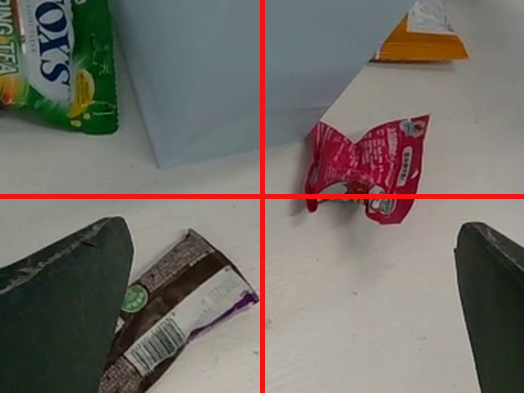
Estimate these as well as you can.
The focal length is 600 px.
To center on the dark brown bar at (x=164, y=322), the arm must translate left.
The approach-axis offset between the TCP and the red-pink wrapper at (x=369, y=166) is 18.3 cm.
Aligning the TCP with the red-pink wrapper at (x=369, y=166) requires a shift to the right.
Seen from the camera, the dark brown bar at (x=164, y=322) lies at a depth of 32.6 cm.
